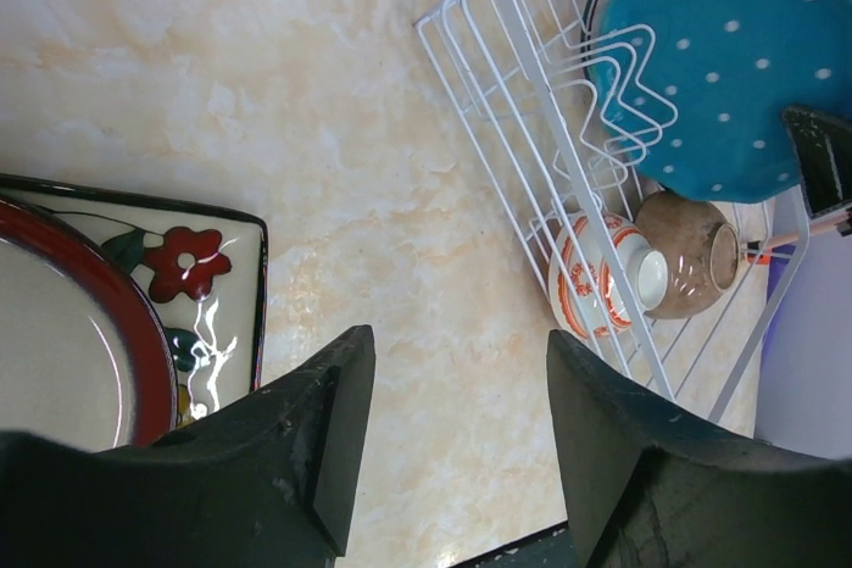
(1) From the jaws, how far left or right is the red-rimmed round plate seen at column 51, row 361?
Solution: 17.6 cm to the left
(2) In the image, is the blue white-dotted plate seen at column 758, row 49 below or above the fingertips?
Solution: above
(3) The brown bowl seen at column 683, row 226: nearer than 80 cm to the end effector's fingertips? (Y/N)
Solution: Y
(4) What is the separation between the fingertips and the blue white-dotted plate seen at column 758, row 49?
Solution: about 35.7 cm
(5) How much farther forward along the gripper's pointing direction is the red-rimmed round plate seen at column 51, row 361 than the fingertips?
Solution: about 3.6 cm
